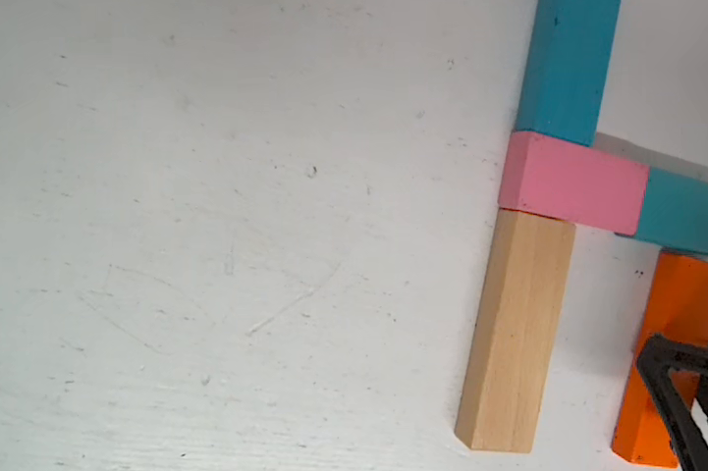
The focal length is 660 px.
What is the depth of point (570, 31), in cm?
25.3
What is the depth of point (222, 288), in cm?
22.7
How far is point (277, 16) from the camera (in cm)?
22.3
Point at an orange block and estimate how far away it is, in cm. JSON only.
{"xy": [684, 291], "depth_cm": 29.7}
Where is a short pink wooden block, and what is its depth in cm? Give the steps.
Pixel: (567, 182)
Edge pixels: (565, 219), (582, 147)
Apparent size = sqrt((582 - 565)^2 + (219 - 147)^2) = 74 px
True size ≈ 2.8 cm
Depth = focal length * true size / apparent size = 660 * 2.8 / 74 = 25.0 cm
